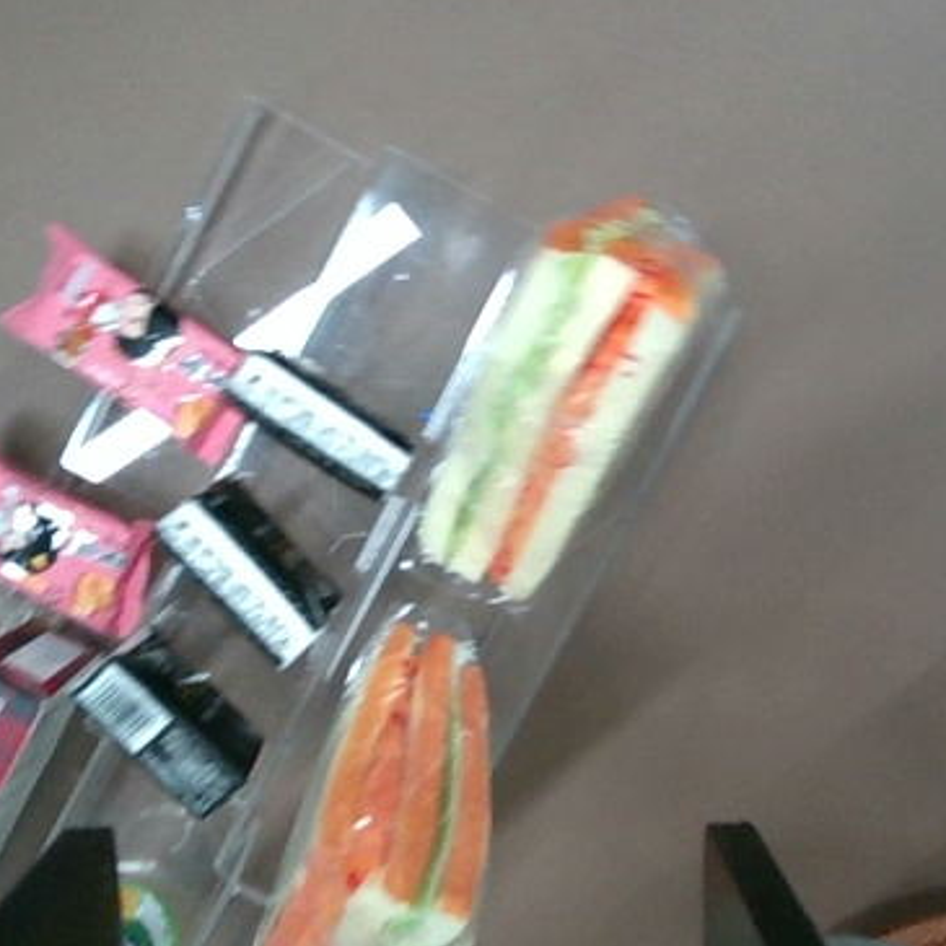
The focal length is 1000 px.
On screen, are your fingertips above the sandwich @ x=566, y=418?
no
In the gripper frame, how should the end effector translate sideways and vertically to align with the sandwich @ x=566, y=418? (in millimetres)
right: 34 / up: 56
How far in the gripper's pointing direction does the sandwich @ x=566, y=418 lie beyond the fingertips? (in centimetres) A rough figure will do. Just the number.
15
